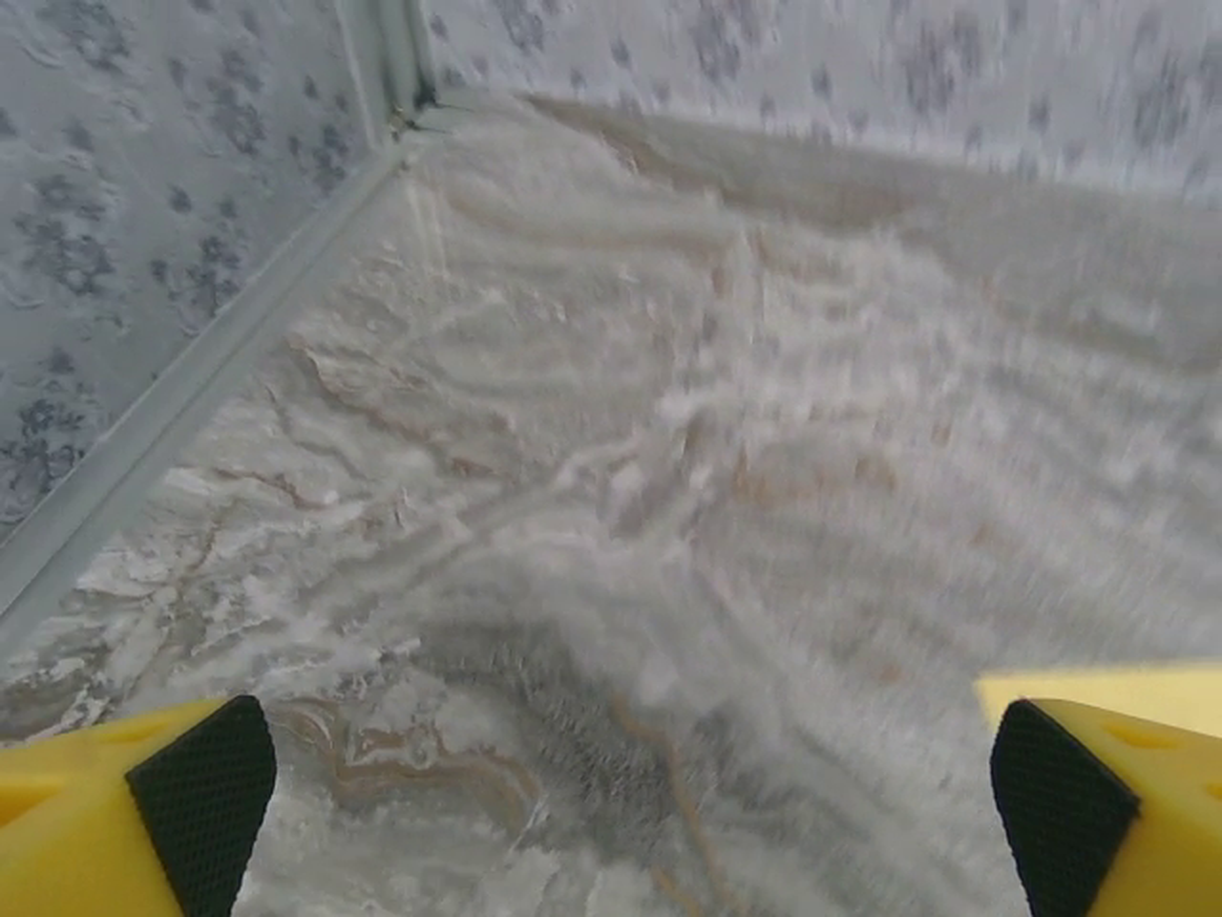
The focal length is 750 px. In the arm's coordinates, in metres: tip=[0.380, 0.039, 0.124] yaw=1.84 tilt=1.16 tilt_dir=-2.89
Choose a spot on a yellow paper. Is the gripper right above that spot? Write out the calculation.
Yellow paper: pixel (1177, 696)
Spot straight below the gripper: (617, 911)
Error right in the image ~ 0.160 m
Error up in the image ~ 0.054 m
Image right, in the arm's axes = (cos(yaw), sin(yaw)) = (cos(1.84), sin(1.84)) = (-0.266, 0.964)
Image up, in the arm's axes = (-sin(yaw), cos(yaw)) = (-0.964, -0.266)
Move = error right * image right + error up * image up = 0.160 * (-0.266, 0.964) + 0.054 * (-0.964, -0.266) = (-0.095, 0.140) m
New position = tip + move = (0.380, 0.039) + (-0.095, 0.140) = (0.285, 0.179) m
Length of the move = sqrt((-0.095)**2 + 0.140**2) = 0.169 m
Lined up (within 0.02 m)? 0.169 >= 0.02, so no
